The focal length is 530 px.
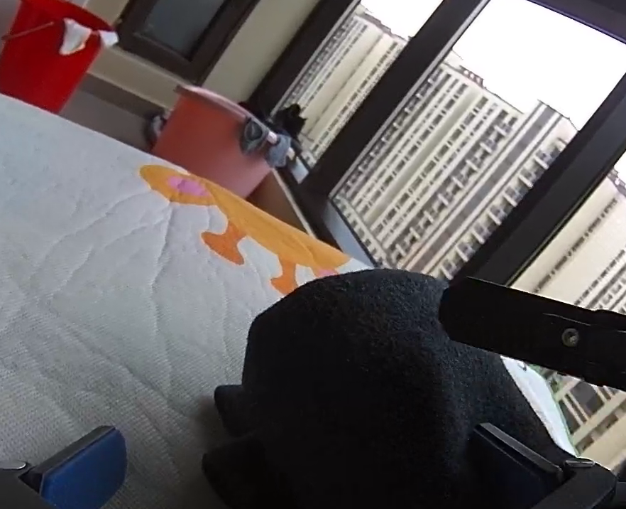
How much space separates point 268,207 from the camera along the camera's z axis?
5.395 ft

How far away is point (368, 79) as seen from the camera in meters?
1.74

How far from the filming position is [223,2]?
1898mm

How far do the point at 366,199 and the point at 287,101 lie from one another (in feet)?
2.44

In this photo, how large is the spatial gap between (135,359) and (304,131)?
70.35 inches

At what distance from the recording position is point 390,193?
148.9 cm

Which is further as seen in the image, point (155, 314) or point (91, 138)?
point (91, 138)

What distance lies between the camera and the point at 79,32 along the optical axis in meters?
1.34

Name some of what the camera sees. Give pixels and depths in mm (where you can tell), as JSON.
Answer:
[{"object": "bunched black garment", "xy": [362, 403], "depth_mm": 142}, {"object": "tall window", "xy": [539, 120]}]

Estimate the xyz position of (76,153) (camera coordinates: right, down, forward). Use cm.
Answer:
(-14.4, -6.5, 30.3)

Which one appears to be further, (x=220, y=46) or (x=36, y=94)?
(x=220, y=46)

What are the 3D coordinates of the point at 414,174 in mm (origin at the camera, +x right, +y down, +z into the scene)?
(276, -220, 1436)

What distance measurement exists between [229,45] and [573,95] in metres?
1.36

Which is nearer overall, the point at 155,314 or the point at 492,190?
the point at 155,314

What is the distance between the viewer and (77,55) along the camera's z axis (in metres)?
1.40

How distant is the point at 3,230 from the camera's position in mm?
206

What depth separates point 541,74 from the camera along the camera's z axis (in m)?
1.19

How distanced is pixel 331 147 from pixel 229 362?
4.742 feet
